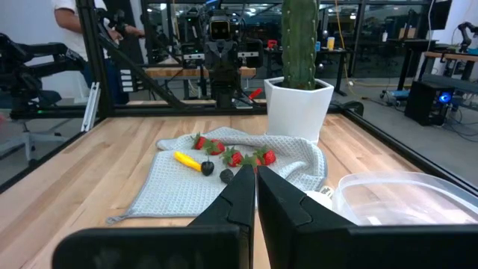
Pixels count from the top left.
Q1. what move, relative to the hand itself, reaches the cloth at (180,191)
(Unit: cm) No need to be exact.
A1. Left 10 centimeters / down 17 centimeters / forward 23 centimeters

